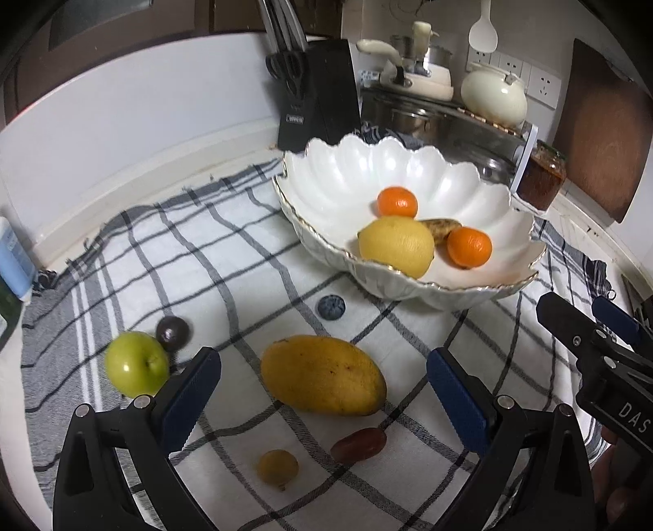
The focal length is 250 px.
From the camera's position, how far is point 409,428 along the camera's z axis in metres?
0.138

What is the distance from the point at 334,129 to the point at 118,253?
409mm

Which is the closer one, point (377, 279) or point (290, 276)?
point (377, 279)

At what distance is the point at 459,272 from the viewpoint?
0.227 metres

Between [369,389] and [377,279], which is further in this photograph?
[377,279]

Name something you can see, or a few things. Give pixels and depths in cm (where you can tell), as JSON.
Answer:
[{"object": "blue bottle", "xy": [12, 261]}, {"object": "lemon", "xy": [396, 246], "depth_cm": 17.9}, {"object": "cloth", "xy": [228, 261], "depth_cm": 23.3}, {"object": "small browned banana", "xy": [442, 228], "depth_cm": 23.1}]

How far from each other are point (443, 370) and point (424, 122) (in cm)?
52.5

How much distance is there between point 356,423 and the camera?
14.2 cm

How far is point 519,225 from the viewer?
0.724 ft

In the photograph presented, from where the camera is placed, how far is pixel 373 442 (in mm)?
120

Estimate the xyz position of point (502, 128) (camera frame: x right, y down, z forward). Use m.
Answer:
(0.356, -0.298, 0.338)

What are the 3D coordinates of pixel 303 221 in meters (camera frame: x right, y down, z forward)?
(-0.013, -0.036, 0.157)

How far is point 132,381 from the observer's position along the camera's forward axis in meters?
0.114

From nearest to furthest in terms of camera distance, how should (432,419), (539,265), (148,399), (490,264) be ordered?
(148,399)
(432,419)
(490,264)
(539,265)

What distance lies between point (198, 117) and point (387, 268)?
1.342ft

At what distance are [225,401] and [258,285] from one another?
10.3cm

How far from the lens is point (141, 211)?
0.277 m

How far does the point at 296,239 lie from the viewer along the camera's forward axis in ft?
0.846
